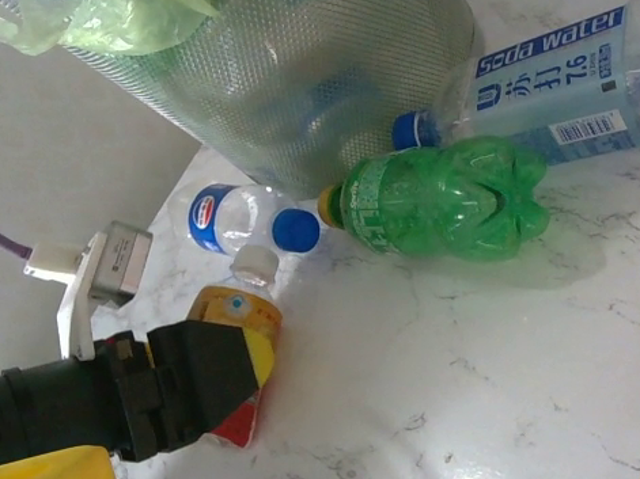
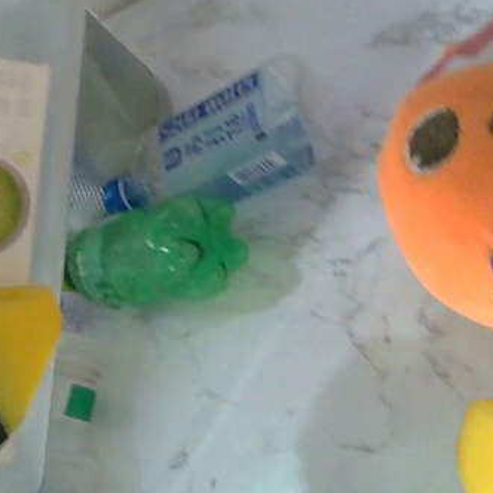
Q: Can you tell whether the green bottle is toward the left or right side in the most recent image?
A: Left
